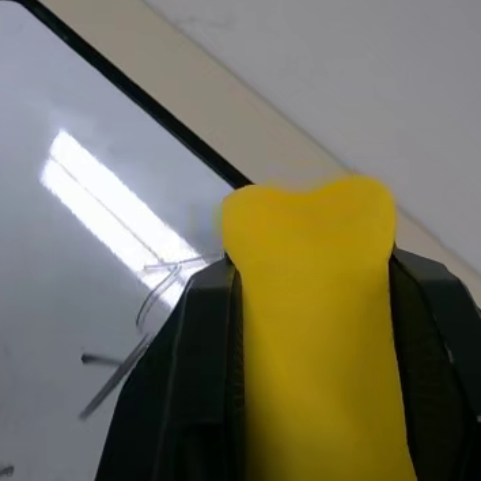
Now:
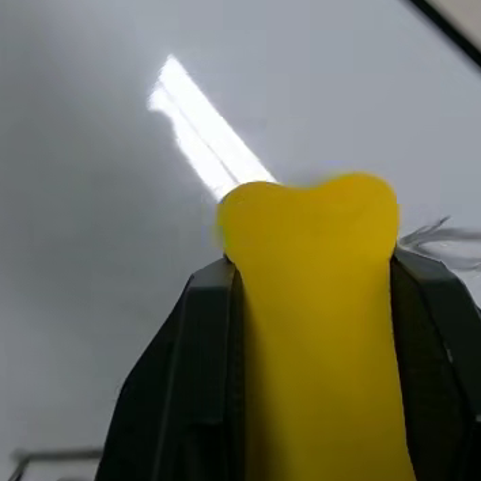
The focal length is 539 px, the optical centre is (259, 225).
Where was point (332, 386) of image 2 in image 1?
moved
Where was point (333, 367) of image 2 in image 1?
moved
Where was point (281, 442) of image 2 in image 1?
moved
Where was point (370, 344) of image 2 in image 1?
moved
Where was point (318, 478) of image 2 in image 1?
moved
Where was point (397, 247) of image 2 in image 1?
on the gripper
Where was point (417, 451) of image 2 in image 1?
on the gripper
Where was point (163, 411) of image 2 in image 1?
on the gripper
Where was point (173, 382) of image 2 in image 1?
on the gripper
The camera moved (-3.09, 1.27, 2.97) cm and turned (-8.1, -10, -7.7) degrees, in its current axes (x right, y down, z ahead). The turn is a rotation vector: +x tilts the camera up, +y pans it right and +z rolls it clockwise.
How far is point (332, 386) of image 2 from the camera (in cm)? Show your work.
In image 1: it moved, so can't triangulate
Estimated depth ≈ 8.2 cm
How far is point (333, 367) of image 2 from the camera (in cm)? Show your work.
In image 1: it moved, so can't triangulate
Estimated depth ≈ 8.3 cm
